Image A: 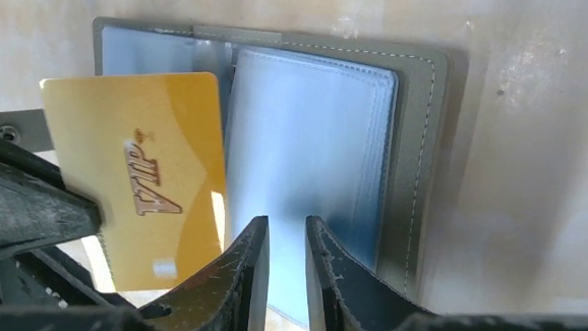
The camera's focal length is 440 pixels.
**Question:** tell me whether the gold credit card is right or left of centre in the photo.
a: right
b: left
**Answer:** b: left

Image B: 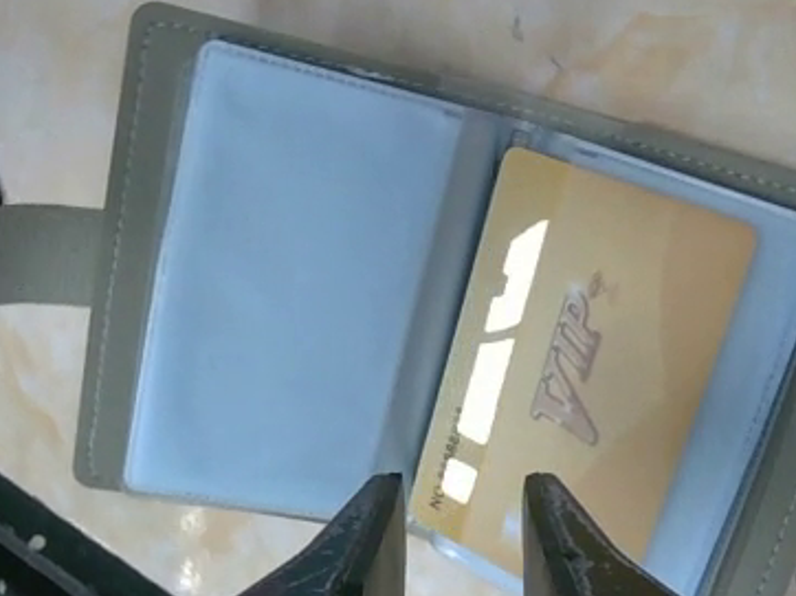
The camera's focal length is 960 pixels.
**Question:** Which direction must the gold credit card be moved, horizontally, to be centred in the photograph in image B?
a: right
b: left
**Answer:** b: left

